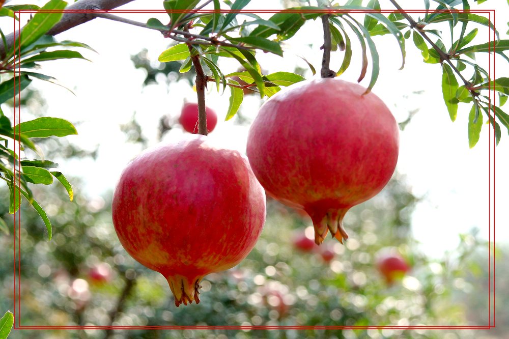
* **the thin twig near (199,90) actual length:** 7.8 cm.
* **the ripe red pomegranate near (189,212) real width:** 9.4 cm.
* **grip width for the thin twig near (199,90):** 0.6 cm.
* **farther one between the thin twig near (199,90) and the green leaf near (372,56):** The thin twig.
